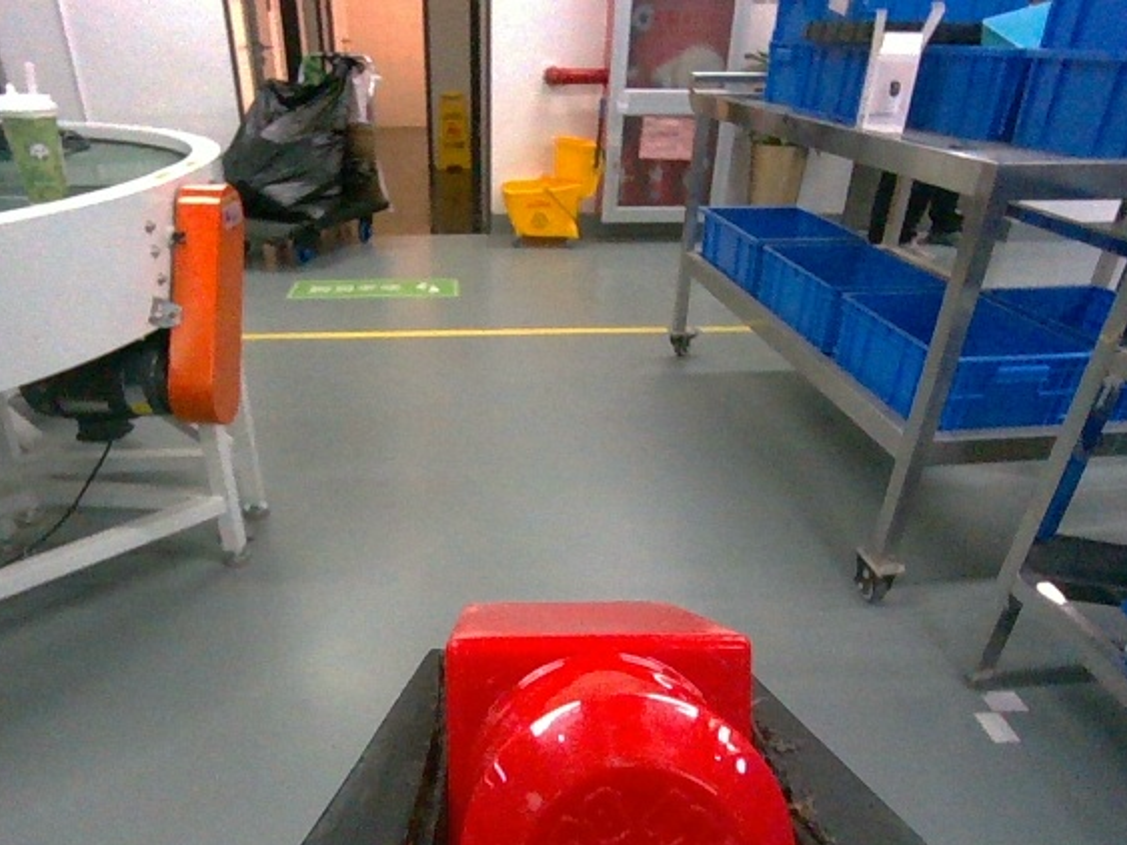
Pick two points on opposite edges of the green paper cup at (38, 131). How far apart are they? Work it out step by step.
Actual size ≈ 7.7 cm
Edges: (8, 142), (56, 126)
Size in pixels = √((56 - 8)² + (142 - 126)²) = 51 px
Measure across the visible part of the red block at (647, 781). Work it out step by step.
Actual size ≈ 3.0 cm
Edges: (447, 781), (775, 781)
Size in pixels = 775 - 447 = 328 px
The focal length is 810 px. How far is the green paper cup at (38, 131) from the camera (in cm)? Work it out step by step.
Distance from the camera = focal length × actual size / size in pixels = 810 × 7.7 / 51 = 122.3 cm
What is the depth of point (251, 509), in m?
2.031
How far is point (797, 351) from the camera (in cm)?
202.6
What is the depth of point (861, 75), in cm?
190.5
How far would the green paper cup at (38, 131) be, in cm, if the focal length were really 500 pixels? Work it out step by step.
Distance from the camera = focal length × actual size / size in pixels = 500 × 7.7 / 51 = 75.5 cm
